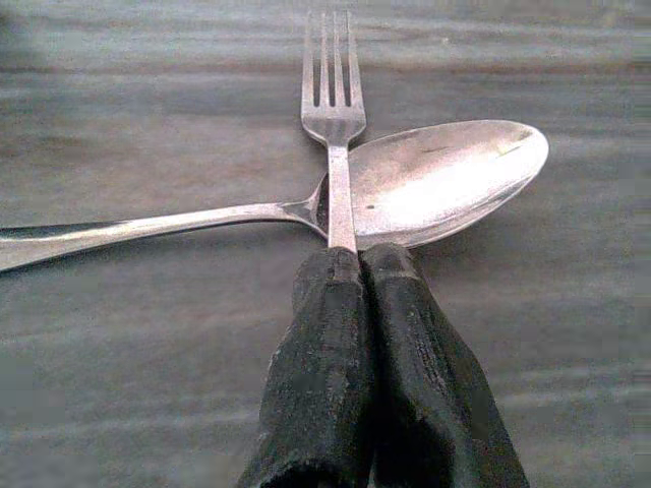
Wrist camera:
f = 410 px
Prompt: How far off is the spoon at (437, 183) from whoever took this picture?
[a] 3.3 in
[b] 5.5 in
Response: b

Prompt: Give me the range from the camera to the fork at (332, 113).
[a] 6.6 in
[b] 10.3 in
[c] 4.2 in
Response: a

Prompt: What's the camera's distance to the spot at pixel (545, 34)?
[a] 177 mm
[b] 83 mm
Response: a

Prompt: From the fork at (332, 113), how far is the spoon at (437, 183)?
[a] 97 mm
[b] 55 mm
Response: b

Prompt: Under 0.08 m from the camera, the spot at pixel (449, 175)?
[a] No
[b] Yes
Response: a

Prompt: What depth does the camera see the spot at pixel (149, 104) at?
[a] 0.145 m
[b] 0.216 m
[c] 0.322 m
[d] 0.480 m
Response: a

